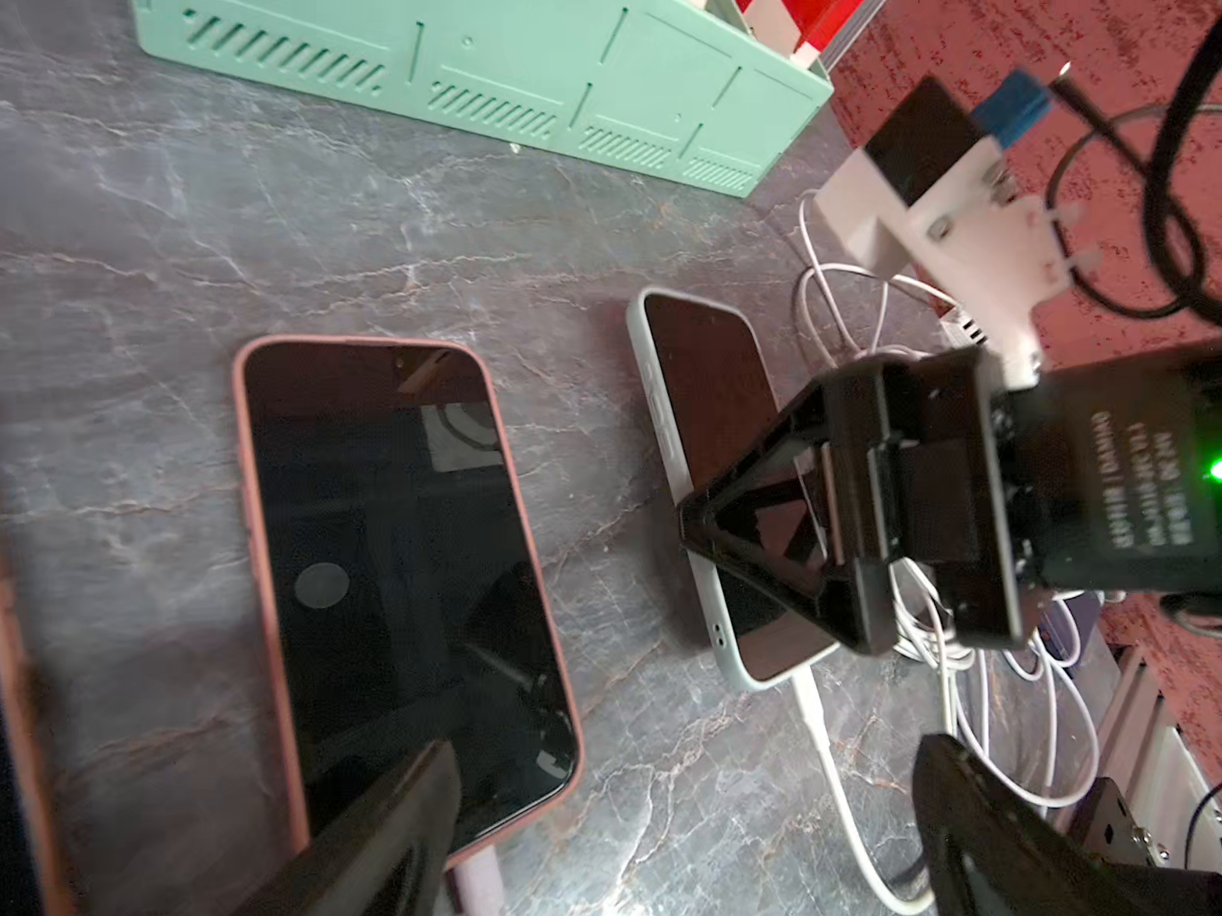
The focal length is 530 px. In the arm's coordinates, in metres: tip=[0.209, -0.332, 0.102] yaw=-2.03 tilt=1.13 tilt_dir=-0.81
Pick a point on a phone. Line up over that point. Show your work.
Phone: at (396, 567)
Going straight down, the gripper lands at: (513, 776)
Offset right in the image ≈ -0.044 m
Offset up in the image ≈ 0.051 m
Image right, in the arm's axes = (cos(yaw), sin(yaw)) = (cos(-2.03), sin(-2.03)) = (-0.443, -0.896)
Image up, in the arm's axes = (-sin(yaw), cos(yaw)) = (0.896, -0.443)
Move = offset right × image right + offset up × image up = -0.044 × (-0.443, -0.896) + 0.051 × (0.896, -0.443) = (0.065, 0.017) m
New position = tip + move = (0.209, -0.332) + (0.065, 0.017) = (0.274, -0.315) m
Distance to move = √(0.065² + 0.017²) = 0.067 m
Lined up before the move (within 0.02 m)? 0.067 ≥ 0.02, so no
